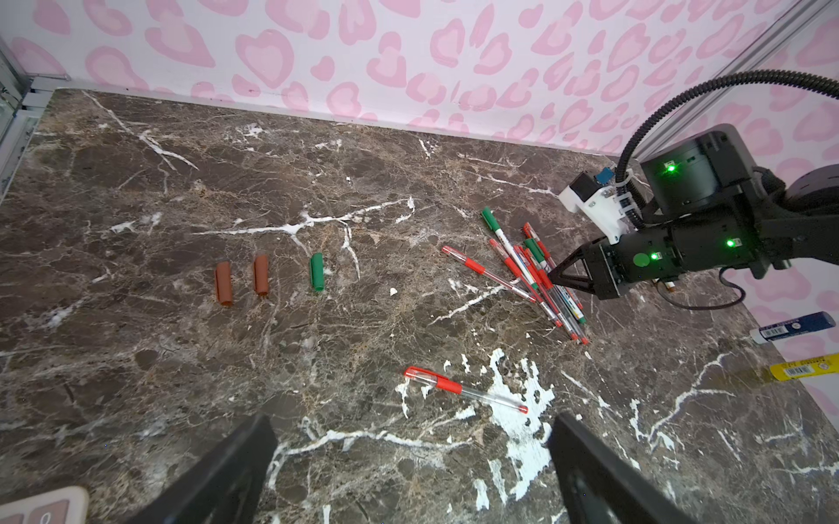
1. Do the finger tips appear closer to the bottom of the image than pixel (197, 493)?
No.
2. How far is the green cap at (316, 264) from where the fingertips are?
About 26.9cm straight-line.
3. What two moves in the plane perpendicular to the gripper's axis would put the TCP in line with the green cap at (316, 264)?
It's 10.2cm to the left and 6.7cm down in the gripper's frame.
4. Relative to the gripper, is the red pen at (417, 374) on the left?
no
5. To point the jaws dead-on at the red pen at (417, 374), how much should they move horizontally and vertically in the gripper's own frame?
The in-plane displacement from the gripper axis to the red pen at (417, 374) amounts to 1.3cm to the right and 15.4cm down.
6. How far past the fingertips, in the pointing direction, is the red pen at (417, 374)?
Still 17.0cm.
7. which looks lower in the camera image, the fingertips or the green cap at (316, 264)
In the camera image, the fingertips appear lower than the green cap at (316, 264).
